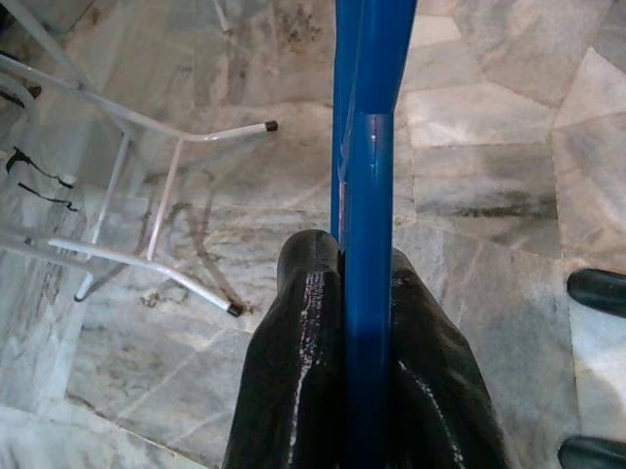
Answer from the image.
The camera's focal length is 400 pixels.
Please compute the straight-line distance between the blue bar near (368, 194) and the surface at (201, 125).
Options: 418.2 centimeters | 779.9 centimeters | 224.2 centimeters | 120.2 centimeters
120.2 centimeters
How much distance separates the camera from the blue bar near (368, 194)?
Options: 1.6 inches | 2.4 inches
2.4 inches
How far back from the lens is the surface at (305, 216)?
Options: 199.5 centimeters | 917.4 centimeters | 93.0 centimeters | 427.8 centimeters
93.0 centimeters
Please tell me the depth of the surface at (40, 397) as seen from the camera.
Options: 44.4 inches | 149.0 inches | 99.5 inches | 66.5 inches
44.4 inches
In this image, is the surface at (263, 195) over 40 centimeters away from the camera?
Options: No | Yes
Yes
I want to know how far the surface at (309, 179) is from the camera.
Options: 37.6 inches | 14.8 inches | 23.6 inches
37.6 inches
